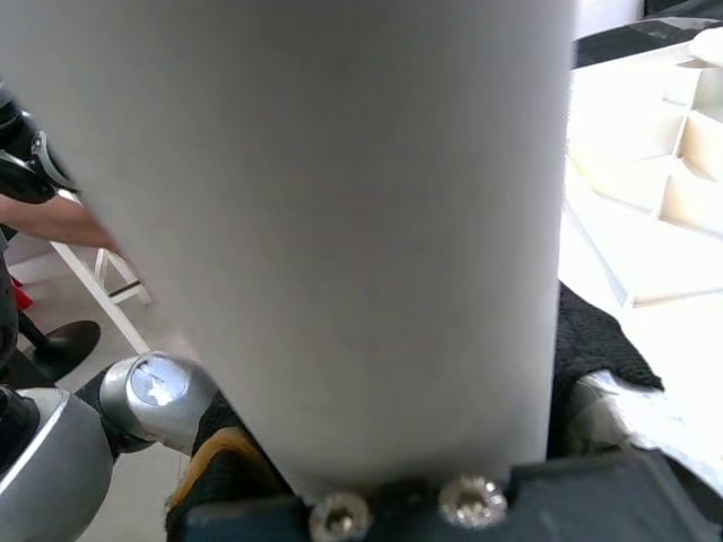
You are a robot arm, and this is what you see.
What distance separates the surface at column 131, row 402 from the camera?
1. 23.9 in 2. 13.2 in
2. 13.2 in
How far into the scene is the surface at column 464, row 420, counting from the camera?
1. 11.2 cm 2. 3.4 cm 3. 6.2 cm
3. 6.2 cm
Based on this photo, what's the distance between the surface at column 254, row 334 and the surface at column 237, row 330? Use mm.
2 mm
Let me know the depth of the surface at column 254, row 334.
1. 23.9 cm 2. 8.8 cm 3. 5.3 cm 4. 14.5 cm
3. 5.3 cm
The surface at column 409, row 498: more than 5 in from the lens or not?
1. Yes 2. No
2. No
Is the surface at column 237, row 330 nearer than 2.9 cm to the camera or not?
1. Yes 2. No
2. No
